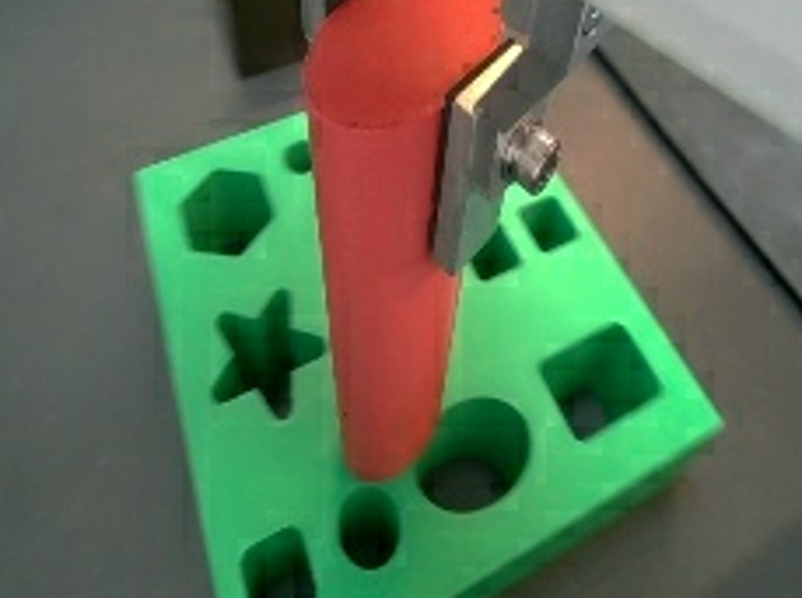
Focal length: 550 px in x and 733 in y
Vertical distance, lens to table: 275 mm
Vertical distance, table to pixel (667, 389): 48 mm
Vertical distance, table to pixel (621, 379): 26 mm
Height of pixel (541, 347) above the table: 49 mm
